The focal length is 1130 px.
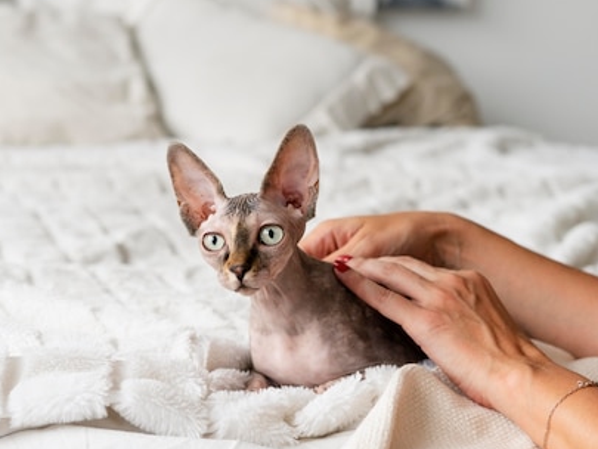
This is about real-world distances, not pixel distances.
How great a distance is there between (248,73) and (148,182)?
73cm

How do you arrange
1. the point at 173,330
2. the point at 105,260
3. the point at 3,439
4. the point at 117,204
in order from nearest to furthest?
the point at 3,439
the point at 173,330
the point at 105,260
the point at 117,204

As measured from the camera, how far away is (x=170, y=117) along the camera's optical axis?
2.55 m

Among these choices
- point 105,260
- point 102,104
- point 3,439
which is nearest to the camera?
point 3,439

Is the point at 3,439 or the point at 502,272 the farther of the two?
the point at 502,272

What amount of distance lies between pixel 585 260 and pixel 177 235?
1.87 ft

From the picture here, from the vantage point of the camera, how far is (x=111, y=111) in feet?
7.90

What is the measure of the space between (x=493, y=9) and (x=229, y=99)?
138 cm

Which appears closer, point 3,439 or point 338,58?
point 3,439

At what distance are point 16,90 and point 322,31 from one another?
88 cm

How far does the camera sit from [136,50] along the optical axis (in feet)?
8.69

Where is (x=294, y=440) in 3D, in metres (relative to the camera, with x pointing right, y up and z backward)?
(0.00, -0.17, -0.91)

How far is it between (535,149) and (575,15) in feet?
4.18

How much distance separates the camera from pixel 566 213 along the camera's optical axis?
5.82 feet

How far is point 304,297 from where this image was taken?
3.12ft

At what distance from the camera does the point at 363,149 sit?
2.32m

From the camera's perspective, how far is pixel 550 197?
2.04 metres

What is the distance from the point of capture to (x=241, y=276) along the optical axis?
0.86 metres

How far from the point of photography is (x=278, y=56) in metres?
2.62

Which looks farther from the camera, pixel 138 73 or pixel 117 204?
pixel 138 73

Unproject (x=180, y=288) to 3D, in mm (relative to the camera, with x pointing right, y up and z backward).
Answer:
(-140, -76, -1340)

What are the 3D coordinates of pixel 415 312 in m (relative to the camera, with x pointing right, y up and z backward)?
(0.10, -0.08, -0.98)

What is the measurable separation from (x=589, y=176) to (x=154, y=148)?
33.6 inches
